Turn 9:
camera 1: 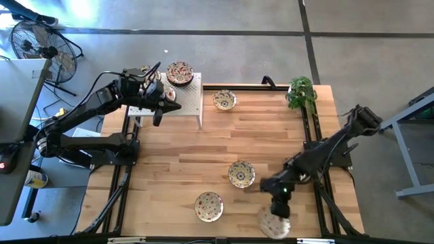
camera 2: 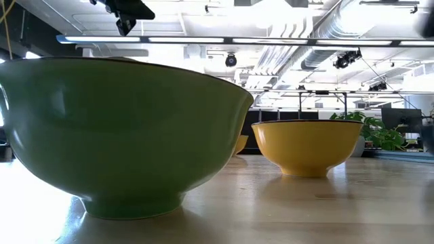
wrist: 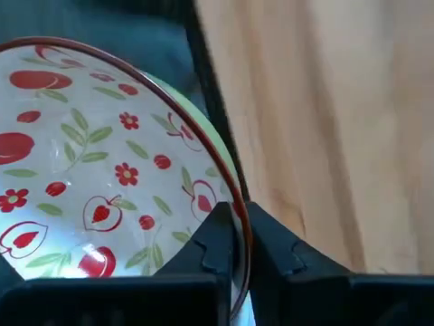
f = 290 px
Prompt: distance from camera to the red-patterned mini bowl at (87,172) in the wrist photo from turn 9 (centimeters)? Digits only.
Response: 13.7

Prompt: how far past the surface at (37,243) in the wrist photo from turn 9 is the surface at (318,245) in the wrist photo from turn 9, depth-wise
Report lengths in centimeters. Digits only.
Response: 12.1

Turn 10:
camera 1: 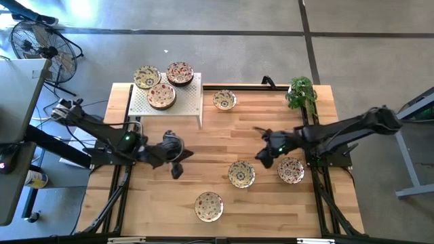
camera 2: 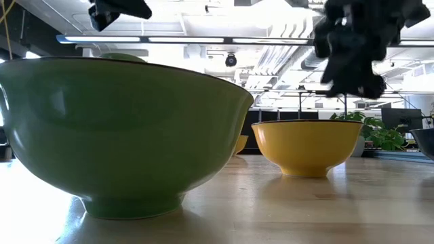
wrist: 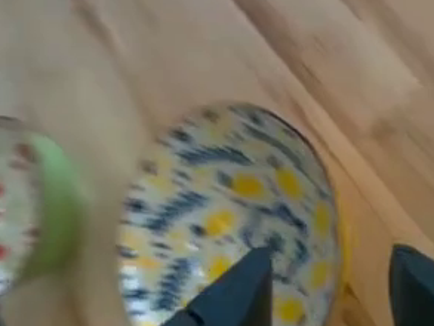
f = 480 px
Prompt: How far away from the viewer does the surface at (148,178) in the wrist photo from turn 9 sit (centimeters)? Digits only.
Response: 13.0

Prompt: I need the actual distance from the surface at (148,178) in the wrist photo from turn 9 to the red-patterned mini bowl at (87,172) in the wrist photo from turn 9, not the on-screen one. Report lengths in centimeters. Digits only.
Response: 3.1

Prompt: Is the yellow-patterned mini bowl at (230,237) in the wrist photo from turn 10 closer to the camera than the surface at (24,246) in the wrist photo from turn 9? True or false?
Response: False.

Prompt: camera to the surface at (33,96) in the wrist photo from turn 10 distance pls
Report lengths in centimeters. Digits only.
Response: 43.7

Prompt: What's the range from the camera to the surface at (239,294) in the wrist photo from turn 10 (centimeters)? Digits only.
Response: 7.9

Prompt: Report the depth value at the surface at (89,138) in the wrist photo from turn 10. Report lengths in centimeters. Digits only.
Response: 37.5

